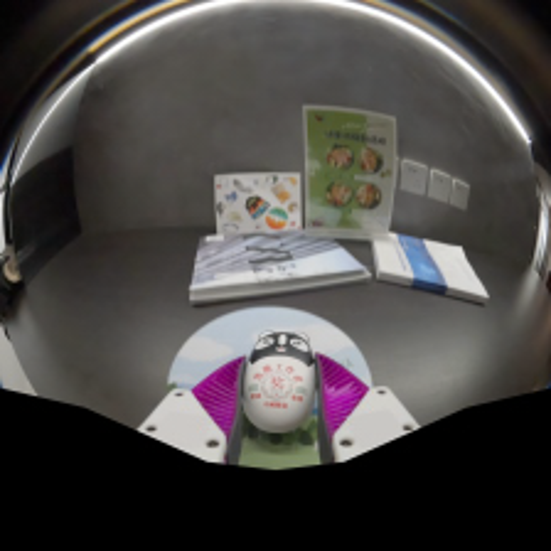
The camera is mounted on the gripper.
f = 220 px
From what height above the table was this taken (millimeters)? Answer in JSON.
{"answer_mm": 207}

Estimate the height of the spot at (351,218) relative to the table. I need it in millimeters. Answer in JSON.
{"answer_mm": 65}

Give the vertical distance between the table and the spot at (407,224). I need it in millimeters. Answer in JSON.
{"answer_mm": 47}

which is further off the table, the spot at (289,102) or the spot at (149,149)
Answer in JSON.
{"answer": "spot at (289,102)"}

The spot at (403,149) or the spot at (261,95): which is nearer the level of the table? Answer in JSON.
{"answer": "spot at (403,149)"}

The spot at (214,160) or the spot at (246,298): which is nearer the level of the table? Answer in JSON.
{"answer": "spot at (246,298)"}

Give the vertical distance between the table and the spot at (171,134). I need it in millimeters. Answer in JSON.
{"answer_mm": 288}

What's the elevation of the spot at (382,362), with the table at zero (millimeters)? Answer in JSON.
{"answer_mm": 0}

